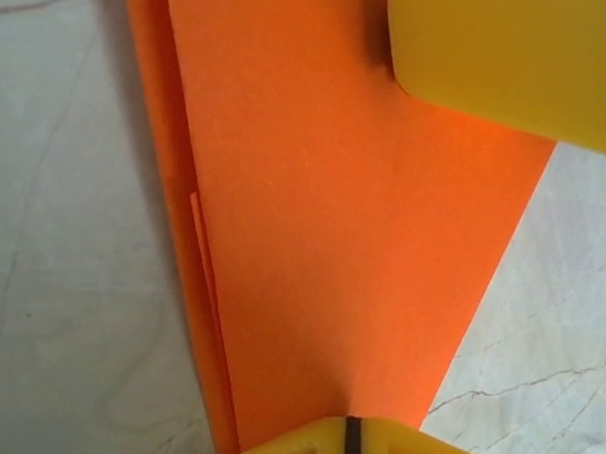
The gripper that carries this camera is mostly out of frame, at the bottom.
<question>What is the projected distance from the fingertips to the orange sheet at 357,206 along the approach direction? Use mm. Digits only.</question>
<answer>11</answer>
<question>To line the hand up with the orange sheet at 357,206, how far left or right, and how far up or down? Use mm.</question>
<answer>1 to the right and 38 up</answer>
